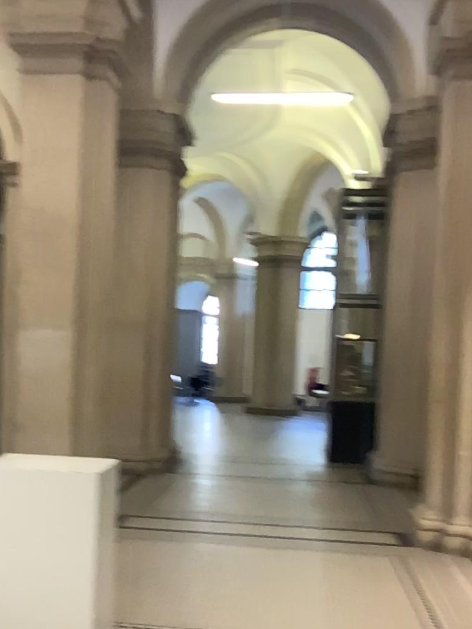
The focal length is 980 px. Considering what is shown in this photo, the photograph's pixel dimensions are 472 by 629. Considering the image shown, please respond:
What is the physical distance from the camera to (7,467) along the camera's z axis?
456cm

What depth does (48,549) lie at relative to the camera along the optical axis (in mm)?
4501

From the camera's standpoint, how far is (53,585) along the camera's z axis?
177 inches

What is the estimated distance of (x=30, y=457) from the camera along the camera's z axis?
466 cm
